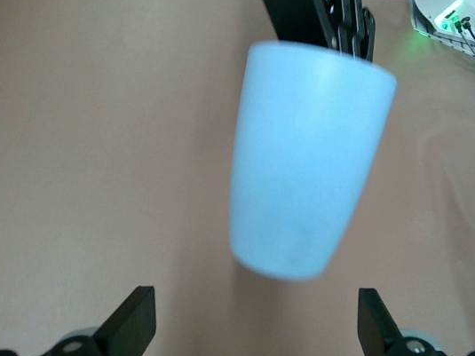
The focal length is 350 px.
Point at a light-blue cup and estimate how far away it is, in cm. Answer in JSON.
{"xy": [315, 104], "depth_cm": 14.9}
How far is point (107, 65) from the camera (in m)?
0.53
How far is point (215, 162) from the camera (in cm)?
52.6
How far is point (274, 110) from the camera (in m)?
0.16
